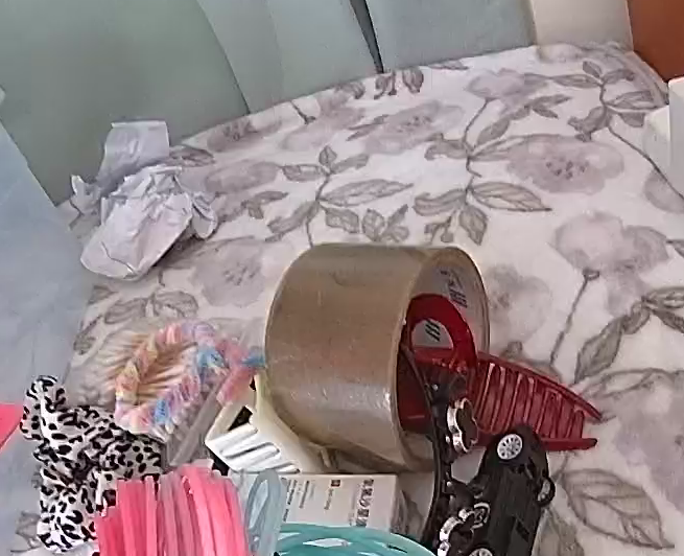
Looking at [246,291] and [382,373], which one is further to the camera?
[246,291]

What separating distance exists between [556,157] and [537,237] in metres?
0.076

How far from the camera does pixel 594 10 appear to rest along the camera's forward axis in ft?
1.561

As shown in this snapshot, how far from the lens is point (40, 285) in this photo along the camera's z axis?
379mm

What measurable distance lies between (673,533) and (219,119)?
453mm

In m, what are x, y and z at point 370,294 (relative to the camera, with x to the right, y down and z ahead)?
(0.010, 0.005, 0.219)

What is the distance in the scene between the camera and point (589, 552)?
205 mm

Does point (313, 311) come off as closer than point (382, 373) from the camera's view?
No

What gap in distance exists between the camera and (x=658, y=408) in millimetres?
239

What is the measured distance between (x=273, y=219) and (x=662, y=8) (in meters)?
0.313

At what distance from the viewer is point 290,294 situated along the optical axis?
23.6cm

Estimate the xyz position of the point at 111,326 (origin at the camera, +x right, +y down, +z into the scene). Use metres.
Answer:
(-0.151, 0.030, 0.401)

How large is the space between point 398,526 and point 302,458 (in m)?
0.046

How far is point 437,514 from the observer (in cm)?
20.5

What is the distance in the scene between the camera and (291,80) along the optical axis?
19.71 inches

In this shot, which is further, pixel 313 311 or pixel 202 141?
pixel 202 141

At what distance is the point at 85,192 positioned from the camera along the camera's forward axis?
41.8 centimetres
